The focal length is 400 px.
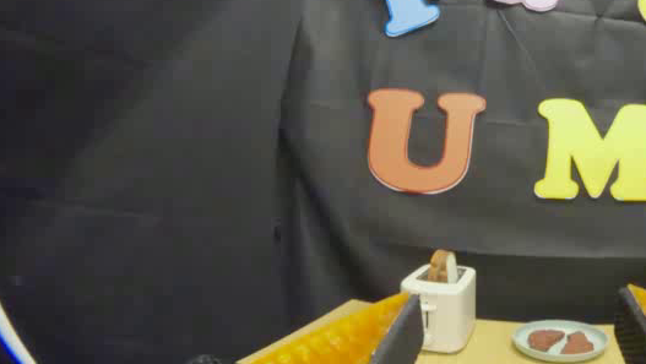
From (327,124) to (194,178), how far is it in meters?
0.42

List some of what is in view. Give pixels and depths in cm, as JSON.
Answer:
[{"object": "toaster", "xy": [441, 309], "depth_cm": 69.2}, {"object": "plate", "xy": [560, 342], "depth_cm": 67.5}]

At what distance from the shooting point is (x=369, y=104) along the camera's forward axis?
3.590ft

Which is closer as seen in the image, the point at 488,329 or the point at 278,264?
the point at 488,329

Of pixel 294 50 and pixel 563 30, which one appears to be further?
pixel 294 50

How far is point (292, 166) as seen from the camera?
114.0 cm

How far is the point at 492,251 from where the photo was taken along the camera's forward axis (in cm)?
92.2

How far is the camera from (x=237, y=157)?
1.00 metres

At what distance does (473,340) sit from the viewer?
77.2 cm

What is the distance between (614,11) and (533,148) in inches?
21.15

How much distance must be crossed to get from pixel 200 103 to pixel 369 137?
0.48m

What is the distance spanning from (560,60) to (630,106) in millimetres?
242

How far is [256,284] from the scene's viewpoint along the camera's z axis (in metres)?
1.04

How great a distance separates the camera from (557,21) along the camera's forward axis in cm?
85.8

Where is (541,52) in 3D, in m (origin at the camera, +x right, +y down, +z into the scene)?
(0.562, -0.403, 0.880)

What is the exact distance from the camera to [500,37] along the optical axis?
93.4 cm

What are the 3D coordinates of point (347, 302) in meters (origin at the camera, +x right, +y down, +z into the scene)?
(0.040, 0.390, 1.101)
